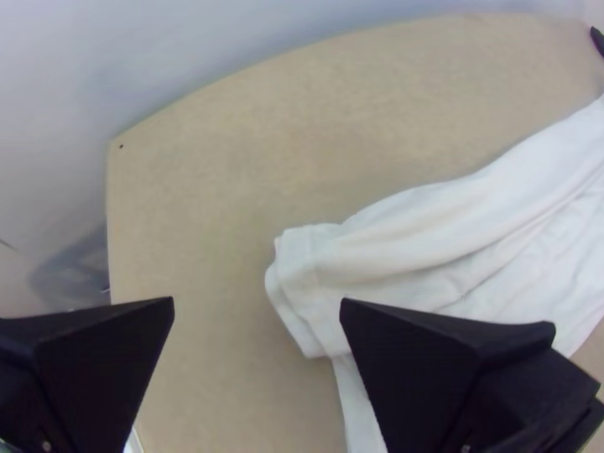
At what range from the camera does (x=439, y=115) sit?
25.1cm

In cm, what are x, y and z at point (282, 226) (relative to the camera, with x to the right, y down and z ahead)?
(-1.6, 0.0, 23.2)

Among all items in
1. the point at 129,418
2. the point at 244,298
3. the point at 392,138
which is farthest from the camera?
the point at 392,138

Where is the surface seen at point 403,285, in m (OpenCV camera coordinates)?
(0.074, 0.042, 0.197)

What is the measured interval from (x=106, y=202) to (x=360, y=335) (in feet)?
1.049

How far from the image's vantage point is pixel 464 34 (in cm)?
30.2

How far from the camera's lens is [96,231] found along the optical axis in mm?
478

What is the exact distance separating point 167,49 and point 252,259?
10.83 inches

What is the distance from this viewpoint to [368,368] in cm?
8.7

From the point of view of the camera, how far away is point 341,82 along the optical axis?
0.942ft

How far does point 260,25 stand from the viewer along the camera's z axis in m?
0.302

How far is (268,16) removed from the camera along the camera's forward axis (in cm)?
29.4

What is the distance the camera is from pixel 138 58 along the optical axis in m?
0.266

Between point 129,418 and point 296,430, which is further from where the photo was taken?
point 296,430

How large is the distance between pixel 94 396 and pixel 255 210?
0.667ft

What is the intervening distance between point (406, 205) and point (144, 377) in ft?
0.565

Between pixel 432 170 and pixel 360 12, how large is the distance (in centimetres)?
27.5

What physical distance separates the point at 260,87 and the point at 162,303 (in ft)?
0.940

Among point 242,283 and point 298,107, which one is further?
point 298,107

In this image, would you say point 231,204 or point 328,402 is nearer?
point 328,402

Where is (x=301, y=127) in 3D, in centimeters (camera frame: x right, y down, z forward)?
(0.2, -9.6, 27.0)

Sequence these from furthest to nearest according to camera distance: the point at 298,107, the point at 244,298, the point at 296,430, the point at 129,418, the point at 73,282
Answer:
the point at 73,282, the point at 298,107, the point at 244,298, the point at 296,430, the point at 129,418

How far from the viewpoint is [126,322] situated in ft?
0.212
